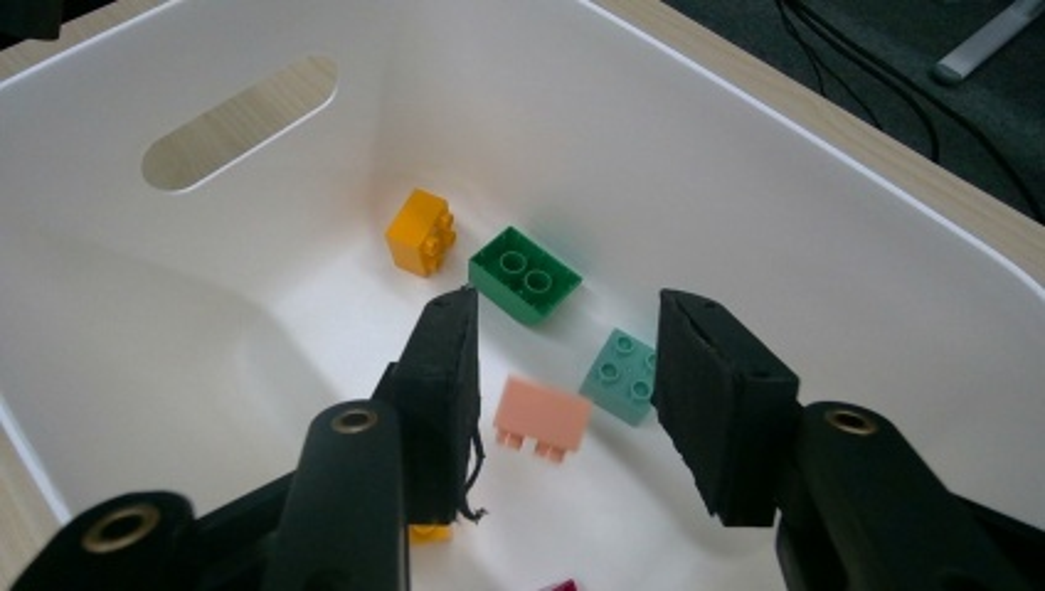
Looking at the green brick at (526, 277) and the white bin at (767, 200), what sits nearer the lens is the white bin.
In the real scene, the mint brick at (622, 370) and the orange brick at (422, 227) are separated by 0.117 m, point to point.
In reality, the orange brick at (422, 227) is 0.032 m wide.
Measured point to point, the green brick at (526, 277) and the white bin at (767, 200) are 0.119 m apart.
